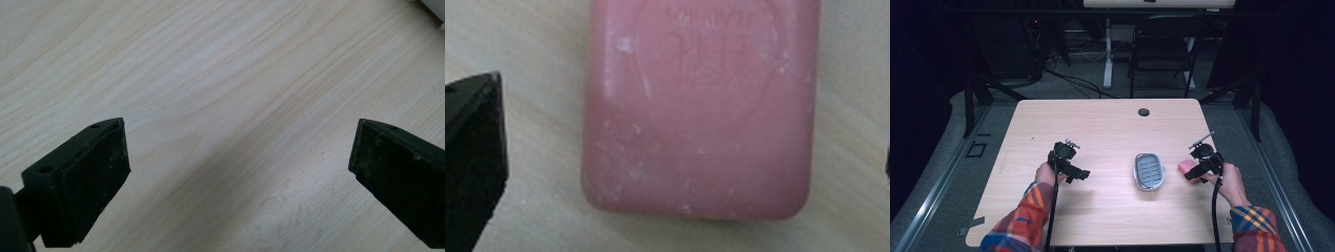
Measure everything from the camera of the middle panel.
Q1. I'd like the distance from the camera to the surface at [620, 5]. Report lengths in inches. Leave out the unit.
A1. 4.4

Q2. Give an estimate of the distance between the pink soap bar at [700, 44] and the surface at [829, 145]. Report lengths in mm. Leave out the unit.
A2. 56

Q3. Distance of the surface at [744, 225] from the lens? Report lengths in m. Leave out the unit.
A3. 0.147

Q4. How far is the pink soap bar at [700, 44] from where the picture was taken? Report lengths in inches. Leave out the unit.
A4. 4.4

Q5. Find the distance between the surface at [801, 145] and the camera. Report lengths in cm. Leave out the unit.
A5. 11.8

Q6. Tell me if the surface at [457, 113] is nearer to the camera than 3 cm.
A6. no

